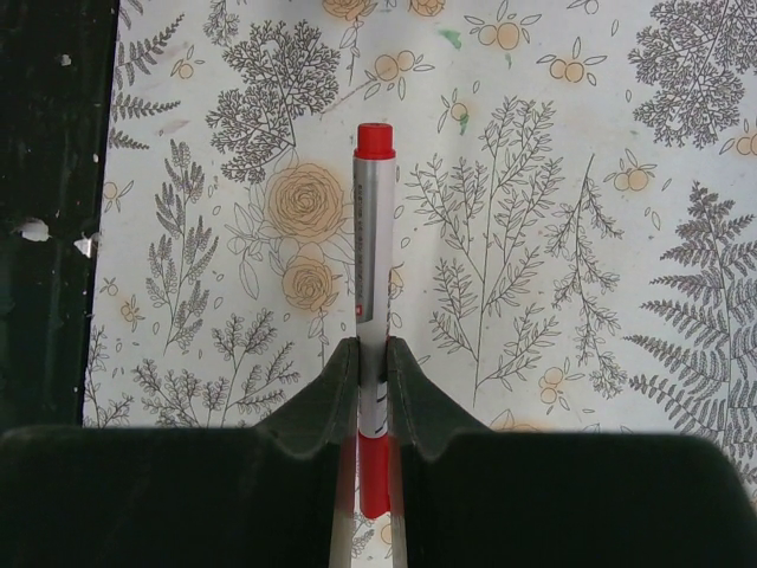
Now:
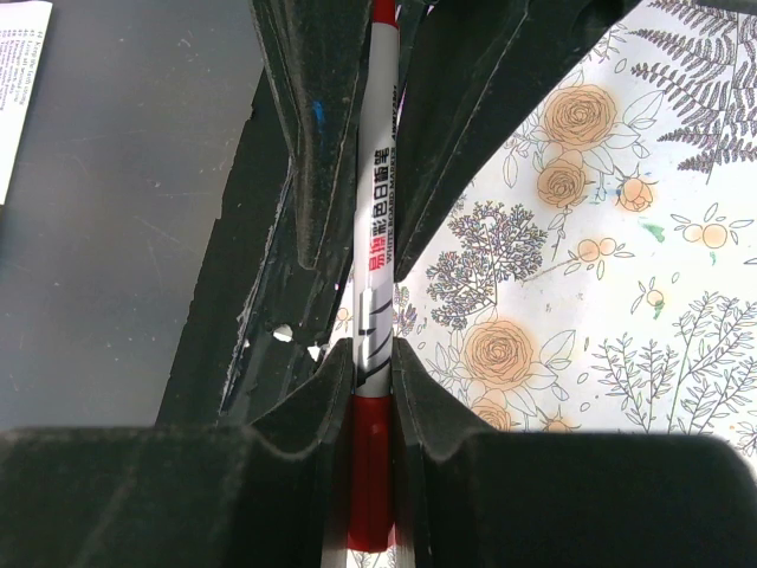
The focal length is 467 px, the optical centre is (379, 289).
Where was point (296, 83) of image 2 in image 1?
moved
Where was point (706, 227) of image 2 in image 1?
[500, 27]
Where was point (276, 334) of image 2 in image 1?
[25, 234]
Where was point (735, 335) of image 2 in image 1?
[535, 139]
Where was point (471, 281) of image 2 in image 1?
[261, 122]
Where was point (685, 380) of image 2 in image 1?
[496, 194]
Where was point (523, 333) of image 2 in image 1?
[330, 174]
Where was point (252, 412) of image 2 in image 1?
[15, 339]
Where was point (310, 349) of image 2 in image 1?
[78, 244]
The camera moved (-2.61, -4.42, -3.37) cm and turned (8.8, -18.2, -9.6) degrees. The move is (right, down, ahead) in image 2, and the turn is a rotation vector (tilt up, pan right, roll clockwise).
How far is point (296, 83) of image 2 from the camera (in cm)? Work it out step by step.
Match in image 1: it moved, so can't triangulate
Depth by eye: about 8.8 cm
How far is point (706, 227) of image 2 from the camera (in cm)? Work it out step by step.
Match in image 1: (500, 27)
Lens distortion: small
Corrected for the turn = (500, 27) rotated by (-8.8, 18.2, 9.6) degrees = (705, 120)
Disparity in y = 120 - 227 = -107 px
Pixels from centre = 120 - 289 = -169 px
Depth = (focal length * move down - pixels from centre * move ahead) / disparity = (467 * (-4.42) - (-169) * (-3.37)) / (-107) = (-2064.14 - 569.53) / (-107) = -2633.67 / (-107) = 24.6 cm
